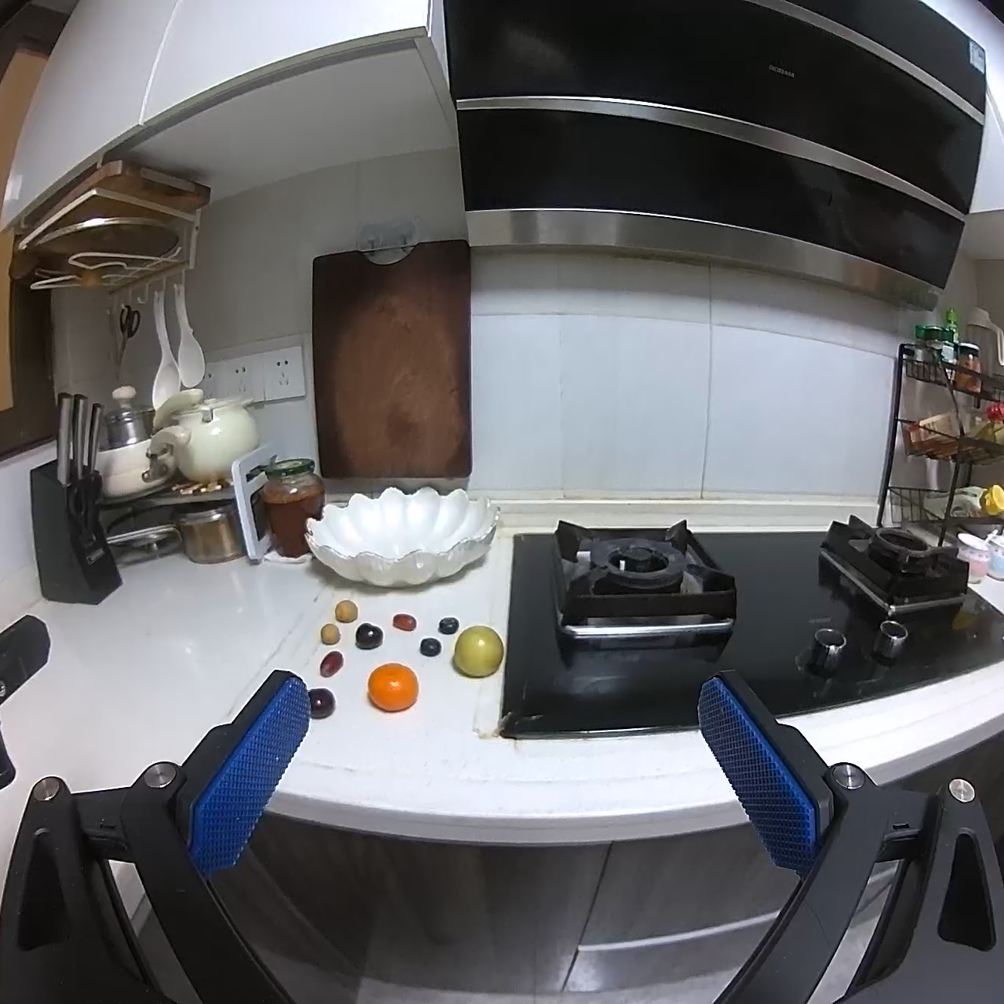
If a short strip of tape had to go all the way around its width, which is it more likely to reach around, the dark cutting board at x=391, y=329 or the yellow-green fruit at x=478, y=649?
the yellow-green fruit
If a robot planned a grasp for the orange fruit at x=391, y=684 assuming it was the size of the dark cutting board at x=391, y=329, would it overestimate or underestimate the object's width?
overestimate
